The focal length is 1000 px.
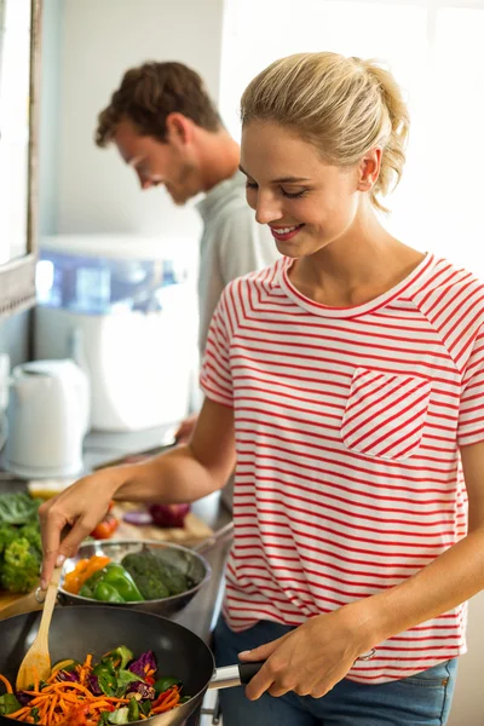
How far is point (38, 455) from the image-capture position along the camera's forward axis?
221 cm

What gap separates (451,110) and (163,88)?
0.95 m

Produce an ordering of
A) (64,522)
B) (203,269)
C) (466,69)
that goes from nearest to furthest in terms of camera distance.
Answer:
(64,522)
(203,269)
(466,69)

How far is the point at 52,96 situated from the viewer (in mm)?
2836

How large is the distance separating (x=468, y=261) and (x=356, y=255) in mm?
1586

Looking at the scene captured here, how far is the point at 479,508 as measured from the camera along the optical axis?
1116mm

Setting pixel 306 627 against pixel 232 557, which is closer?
pixel 306 627

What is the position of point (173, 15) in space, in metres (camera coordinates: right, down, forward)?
(-0.19, -0.98, 2.82)

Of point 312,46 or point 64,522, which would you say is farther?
point 312,46

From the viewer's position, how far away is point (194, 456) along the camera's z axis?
4.72 feet

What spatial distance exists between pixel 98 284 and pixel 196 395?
1.46 ft

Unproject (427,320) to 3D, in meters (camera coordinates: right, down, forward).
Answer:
(0.22, -0.05, 1.17)

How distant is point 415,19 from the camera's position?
267cm

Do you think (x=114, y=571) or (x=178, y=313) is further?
(x=178, y=313)

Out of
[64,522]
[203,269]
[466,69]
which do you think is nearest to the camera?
[64,522]

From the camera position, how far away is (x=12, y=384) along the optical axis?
86.4 inches

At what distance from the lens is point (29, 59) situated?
188cm

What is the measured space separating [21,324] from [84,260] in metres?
0.26

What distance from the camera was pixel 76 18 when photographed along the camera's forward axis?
2861 mm

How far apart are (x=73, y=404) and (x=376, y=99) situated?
1257mm

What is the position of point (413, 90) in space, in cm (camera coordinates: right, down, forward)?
(46, -73, 270)

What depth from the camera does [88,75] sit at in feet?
9.48
